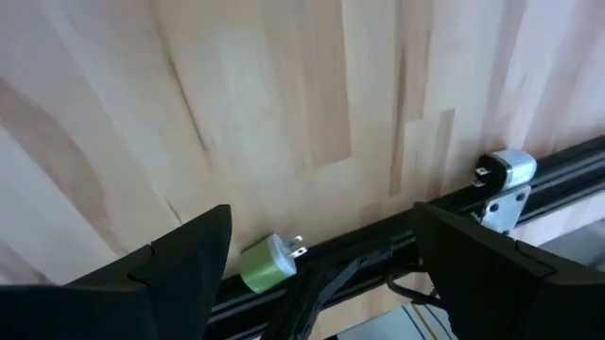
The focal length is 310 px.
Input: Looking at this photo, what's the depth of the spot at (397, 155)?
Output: 24.2 cm
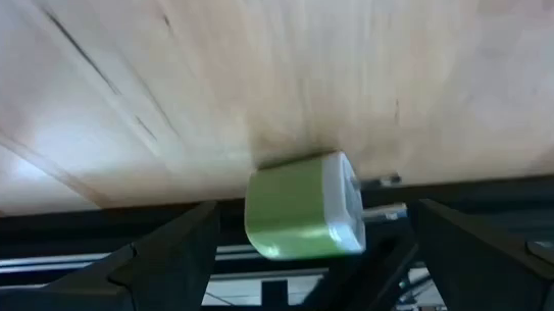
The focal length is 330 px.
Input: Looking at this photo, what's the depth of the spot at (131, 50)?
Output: 7.7 cm
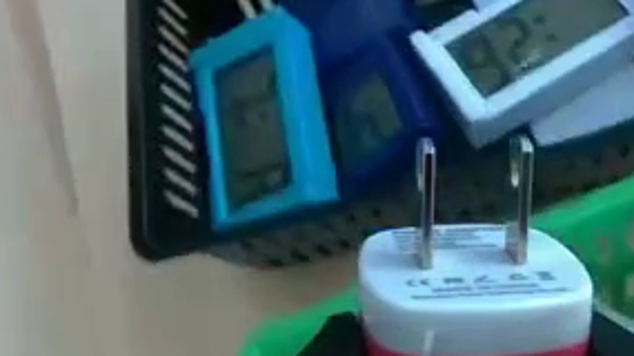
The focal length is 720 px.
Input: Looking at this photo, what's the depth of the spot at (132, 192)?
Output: 18.5 cm
